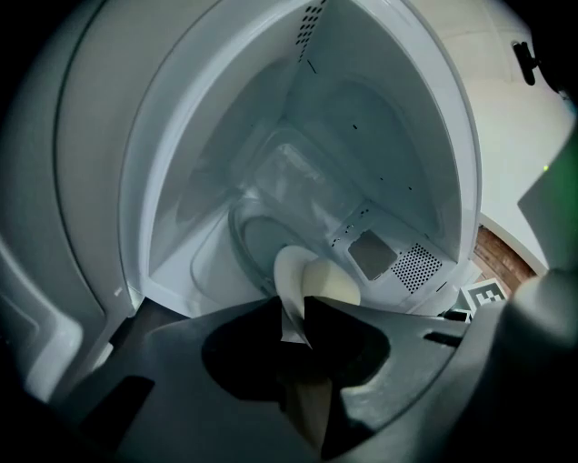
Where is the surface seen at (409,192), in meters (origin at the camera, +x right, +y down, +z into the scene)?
(0.181, -0.059, 0.163)

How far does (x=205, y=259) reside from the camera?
4.40 inches

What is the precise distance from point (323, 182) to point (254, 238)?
21.7cm

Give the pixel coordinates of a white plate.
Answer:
(292, 277)

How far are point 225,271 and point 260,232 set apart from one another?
97mm

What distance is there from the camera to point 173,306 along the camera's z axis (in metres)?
0.08

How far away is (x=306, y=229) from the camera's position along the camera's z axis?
355mm

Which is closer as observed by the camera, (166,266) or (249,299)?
(166,266)

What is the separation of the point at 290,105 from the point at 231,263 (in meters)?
0.22

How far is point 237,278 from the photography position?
0.12 meters

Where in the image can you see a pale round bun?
(332, 285)

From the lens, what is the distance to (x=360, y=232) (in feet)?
0.99

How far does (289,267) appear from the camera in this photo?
0.418 feet

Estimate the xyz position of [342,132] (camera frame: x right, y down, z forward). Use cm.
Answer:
(7.6, -14.2, 16.3)

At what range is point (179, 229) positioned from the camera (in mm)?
94

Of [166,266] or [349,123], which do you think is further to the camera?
[349,123]

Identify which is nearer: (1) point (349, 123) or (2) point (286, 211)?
(1) point (349, 123)

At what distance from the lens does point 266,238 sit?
0.20 meters

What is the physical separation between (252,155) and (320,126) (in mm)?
137

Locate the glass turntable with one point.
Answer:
(263, 238)
